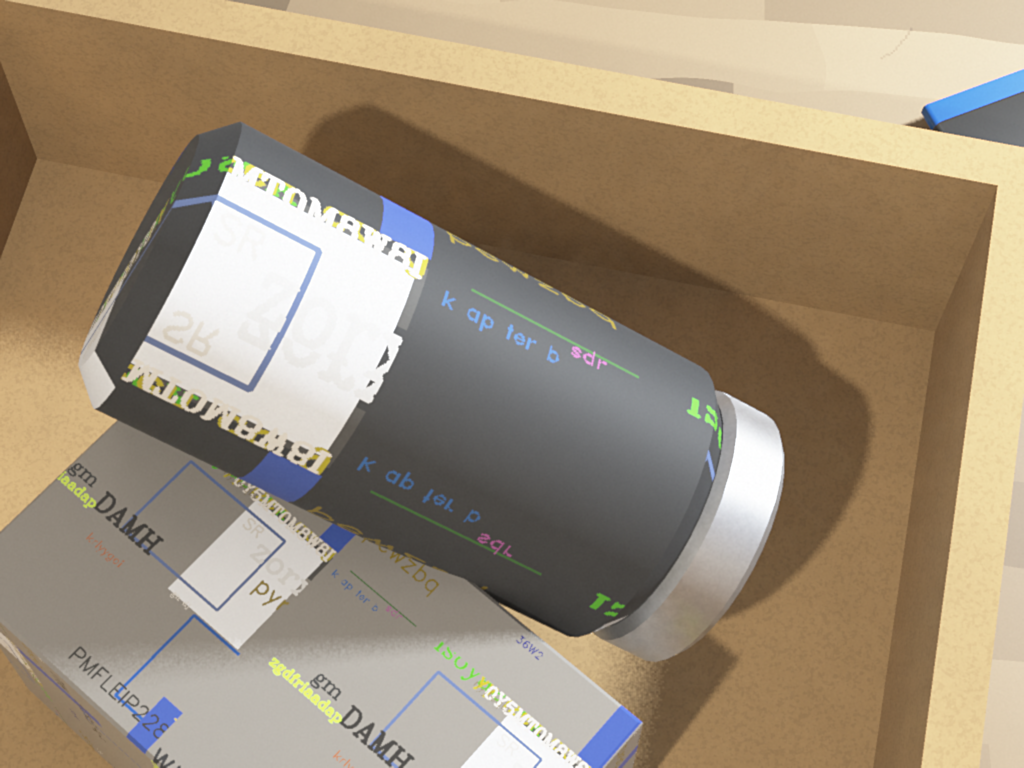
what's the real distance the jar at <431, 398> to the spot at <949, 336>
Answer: About 16.0 centimeters
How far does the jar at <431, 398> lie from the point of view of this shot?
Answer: About 38.5 centimeters
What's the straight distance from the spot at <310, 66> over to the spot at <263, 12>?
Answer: About 1.7 centimeters
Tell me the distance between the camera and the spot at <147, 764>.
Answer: About 40.8 centimeters
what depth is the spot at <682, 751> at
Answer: About 47.5 centimeters
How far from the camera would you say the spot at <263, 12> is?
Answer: About 47.6 centimeters
